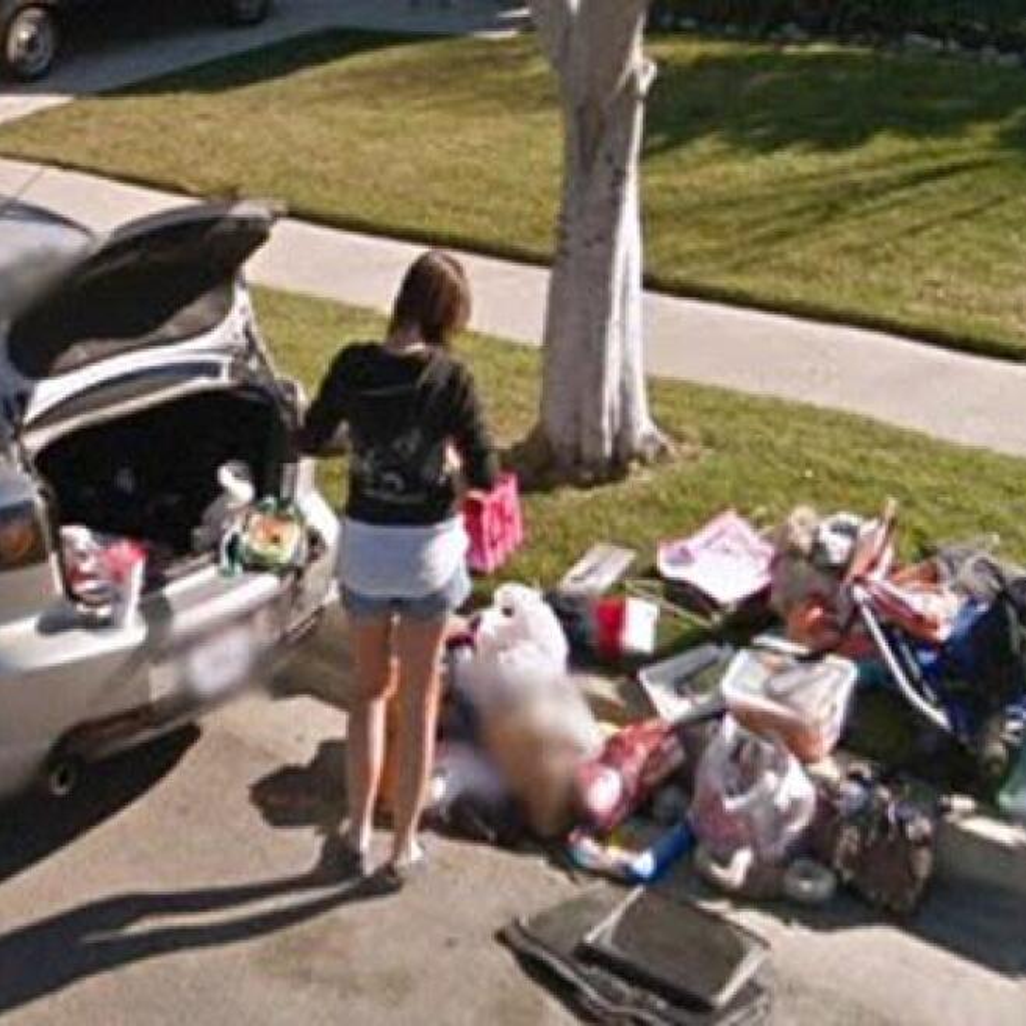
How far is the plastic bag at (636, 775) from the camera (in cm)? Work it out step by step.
Endpoints: (579, 827), (678, 731)
Real size ~ 36.6 cm
Apparent size = sqrt((678 - 579)**2 + (827 - 731)**2) = 138 px
Focal length ~ 1720 px
Distance from the camera = focal length * real size / apparent size = 1720 * 36.6 / 138 = 456.2 cm
